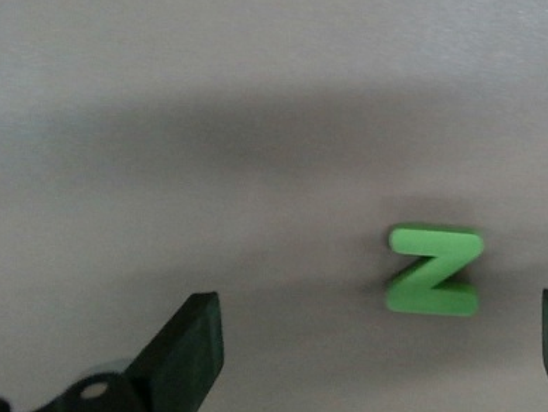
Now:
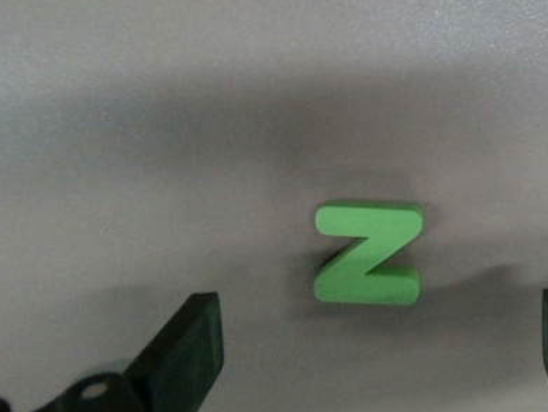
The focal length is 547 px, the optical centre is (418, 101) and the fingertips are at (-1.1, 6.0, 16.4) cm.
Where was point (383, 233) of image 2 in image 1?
[448, 253]
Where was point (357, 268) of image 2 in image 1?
[424, 283]
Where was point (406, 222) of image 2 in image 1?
[468, 244]
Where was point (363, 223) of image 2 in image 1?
[431, 244]
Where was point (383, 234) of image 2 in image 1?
[448, 254]
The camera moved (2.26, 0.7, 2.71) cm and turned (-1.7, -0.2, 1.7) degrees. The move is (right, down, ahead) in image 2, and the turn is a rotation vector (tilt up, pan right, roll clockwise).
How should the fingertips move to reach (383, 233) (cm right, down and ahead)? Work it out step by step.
In image 1: (448, 253)
Lens distortion: small
Corrected for the turn = (448, 253) rotated by (1.7, 0.2, -1.7) degrees = (454, 235)
Shift in x = 454 - 383 = 71 px
Pixels from centre = 454 - 418 = 36 px
Depth = (focal length * move right - pixels from centre * move ahead) / shift = (547 * 2.26 - 36 * 2.71) / 71 = (1236.22 - 97.56) / 71 = 1138.66 / 71 = 16.0 cm
Right of the camera = (x - centre x) * depth / focal length = (383 - 418) * 16.0 / 547 = -1.0 cm
Down from the camera = (y - centre y) * depth / focal length = (233 - 101) * 16.0 / 547 = 3.9 cm
Offset = (right, down, depth) - fingertips = (-1.0, 3.9, 16.0) - (-1.1, 6.0, 16.4) = (0.1, -2.1, -0.4) cm
Between the fingers? no
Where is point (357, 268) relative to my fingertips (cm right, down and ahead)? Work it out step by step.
In image 1: (424, 283)
Lens distortion: small
Corrected for the turn = (424, 283) rotated by (1.7, 0.2, -1.7) degrees = (431, 265)
Shift in x = 431 - 357 = 74 px
Pixels from centre = 431 - 418 = 13 px
Depth = (focal length * move right - pixels from centre * move ahead) / shift = (547 * 2.26 - 13 * 2.71) / 74 = (1236.22 - 35.23) / 74 = 1200.99 / 74 = 16.2 cm
Right of the camera = (x - centre x) * depth / focal length = (357 - 418) * 16.2 / 547 = -1.8 cm
Down from the camera = (y - centre y) * depth / focal length = (268 - 101) * 16.2 / 547 = 4.9 cm
Offset = (right, down, depth) - fingertips = (-1.8, 4.9, 16.2) - (-1.1, 6.0, 16.4) = (-0.7, -1.1, -0.2) cm
Between the fingers? maybe
